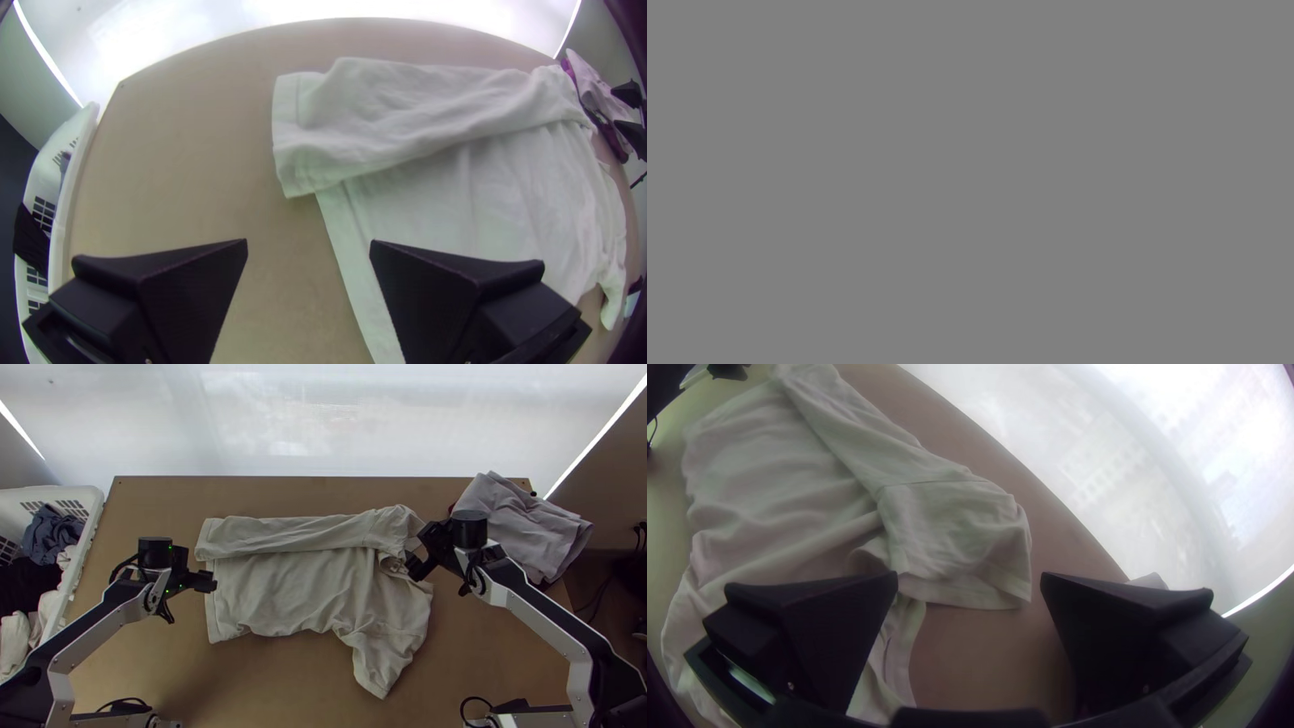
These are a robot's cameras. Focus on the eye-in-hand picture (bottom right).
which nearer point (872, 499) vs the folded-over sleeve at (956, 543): The folded-over sleeve at (956, 543)
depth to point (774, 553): 6.3 inches
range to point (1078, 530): 13.4 inches
